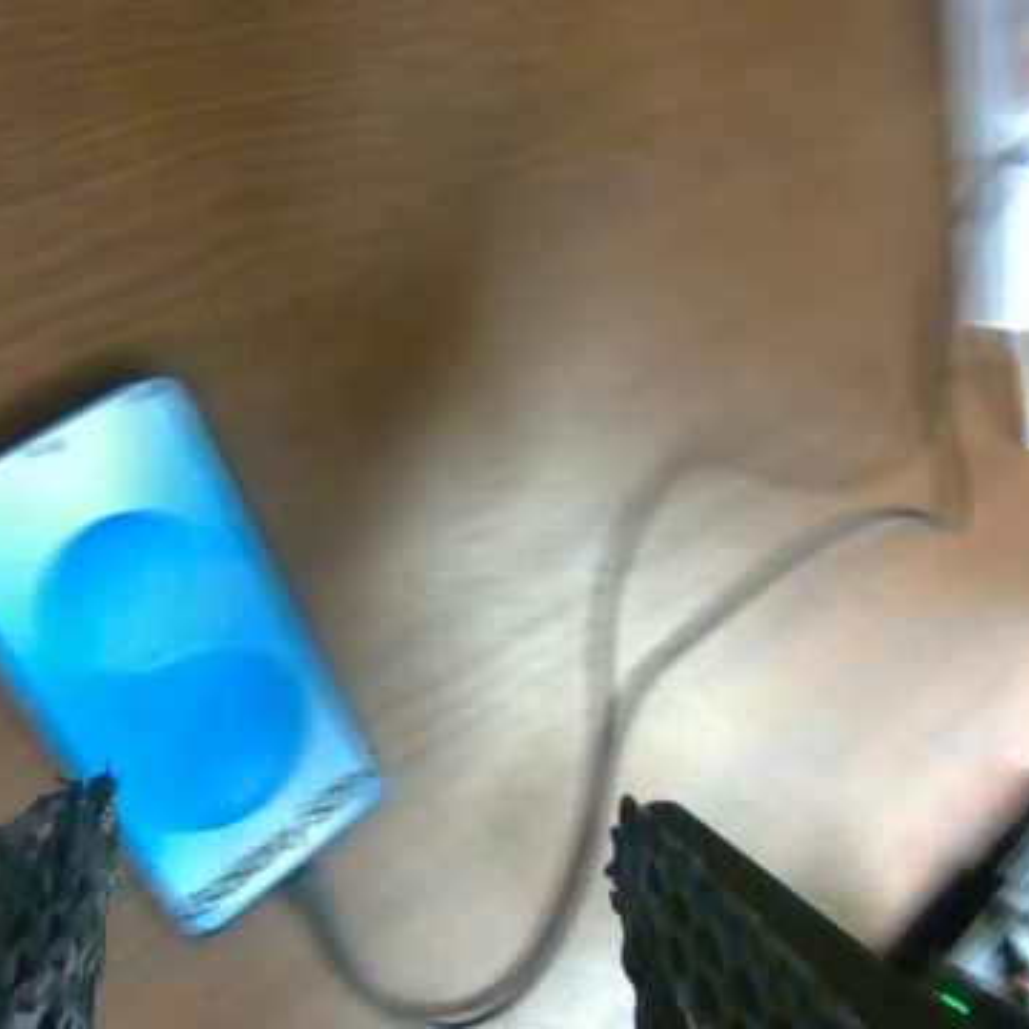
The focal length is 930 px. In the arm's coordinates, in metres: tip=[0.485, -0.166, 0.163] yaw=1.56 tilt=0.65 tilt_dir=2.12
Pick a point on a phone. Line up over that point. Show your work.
Phone: pixel (84, 547)
Spot straight below the gripper: (27, 576)
Error right in the picture ≈ 0.014 m
Error up in the picture ≈ 0.006 m
Picture right, in the arm's axes = (cos(yaw), sin(yaw)) = (cos(1.56), sin(1.56)) = (0.011, 1.000)
Picture up, in the arm's axes = (-sin(yaw), cos(yaw)) = (-1.000, 0.011)
Move = error right * picture right + error up * picture up = 0.014 * (0.011, 1.000) + 0.006 * (-1.000, 0.011) = (-0.006, 0.014) m
Target = tip + move = (0.485, -0.166) + (-0.006, 0.014) = (0.479, -0.152) m
Length of the move = sqrt((-0.006)^2 + 0.014^2) = 0.015 m
Lined up to begin with (within 0.02 m)? 0.015 < 0.02, so yes
